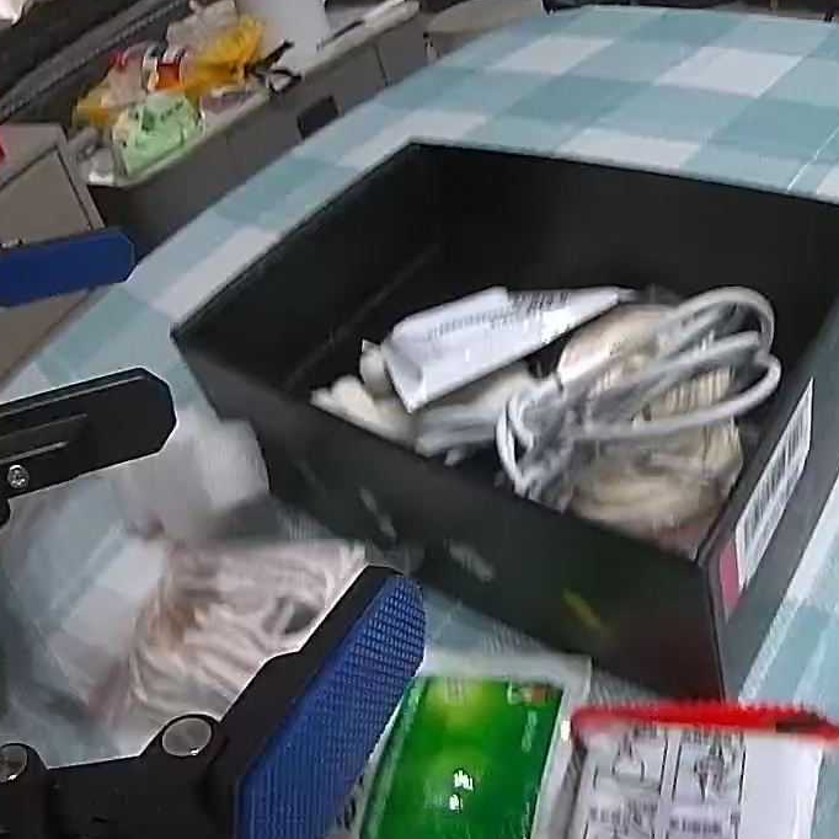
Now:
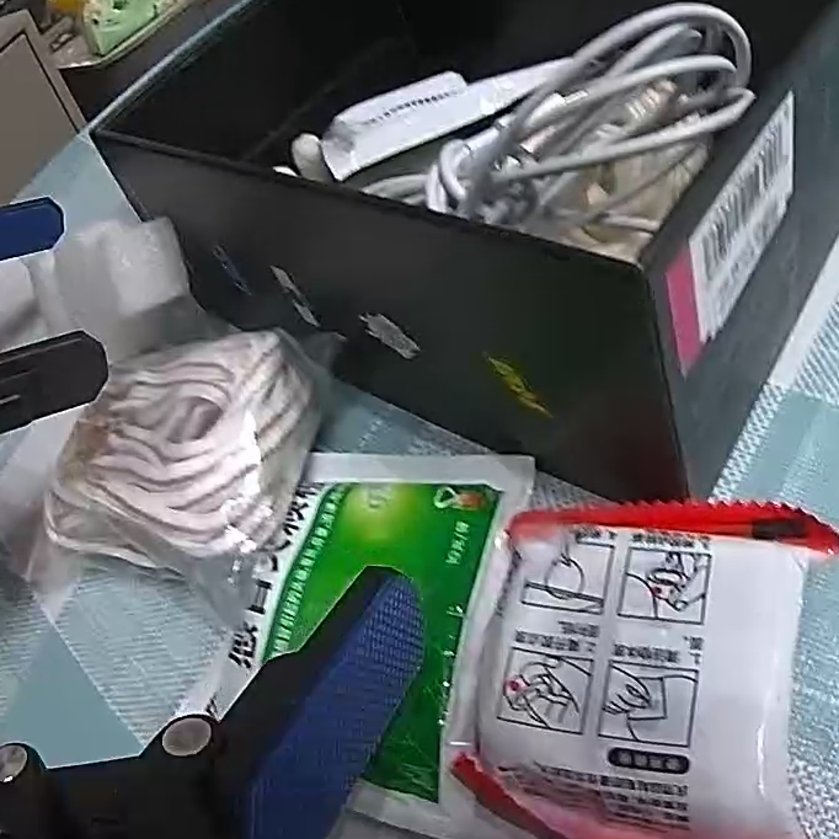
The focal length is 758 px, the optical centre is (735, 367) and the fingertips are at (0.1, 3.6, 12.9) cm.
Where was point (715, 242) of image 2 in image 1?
[753, 518]
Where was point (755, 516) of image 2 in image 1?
[779, 718]
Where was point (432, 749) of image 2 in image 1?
out of view
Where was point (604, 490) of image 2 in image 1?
[649, 685]
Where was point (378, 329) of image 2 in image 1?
[459, 554]
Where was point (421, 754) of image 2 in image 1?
out of view
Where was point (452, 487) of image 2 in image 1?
[521, 683]
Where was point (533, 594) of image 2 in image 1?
[602, 780]
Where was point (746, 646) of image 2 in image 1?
[774, 820]
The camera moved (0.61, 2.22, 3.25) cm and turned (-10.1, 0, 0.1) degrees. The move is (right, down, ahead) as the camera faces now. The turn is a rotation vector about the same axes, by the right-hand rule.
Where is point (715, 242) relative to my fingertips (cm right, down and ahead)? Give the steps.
Same point in image 1: (753, 518)
Lens distortion: small
With the camera's turn undone = (753, 518) rotated by (10.1, 0, -0.1) degrees = (753, 382)
Disparity in y = 382 - 242 = 140 px
Pixels from centre = 382 - 367 = 15 px
Depth = (focal length * move down - pixels from centre * move ahead) / disparity = (758 * 2.22 - 15 * 3.25) / 140 = (1682.76 - 48.75) / 140 = 1634.01 / 140 = 11.7 cm
Right of the camera = (x - centre x) * depth / focal length = (715 - 735) * 11.7 / 758 = -0.3 cm
Down from the camera = (y - centre y) * depth / focal length = (242 - 367) * 11.7 / 758 = -1.9 cm
From the fingertips = (right, down, depth) - fingertips = (-0.3, -1.9, 11.7) - (0.1, 3.6, 12.9) = (-0.4, -5.5, -1.2) cm
Would closing now pinch that exact spot? no
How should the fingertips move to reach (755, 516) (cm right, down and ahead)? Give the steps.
Same point in image 1: (779, 718)
Lens distortion: too large to triangulate
Estimated depth ~ 13.1 cm
Right of the camera = (x - centre x) * depth / focal length = (755 - 735) * 13.1 / 758 = 0.3 cm
Down from the camera = (y - centre y) * depth / focal length = (516 - 367) * 13.1 / 758 = 2.6 cm
From the fingertips = (right, down, depth) - fingertips = (0.3, 2.6, 13.1) - (0.1, 3.6, 12.9) = (0.2, -1.0, 0.2) cm
Would closing now pinch that exact spot? yes
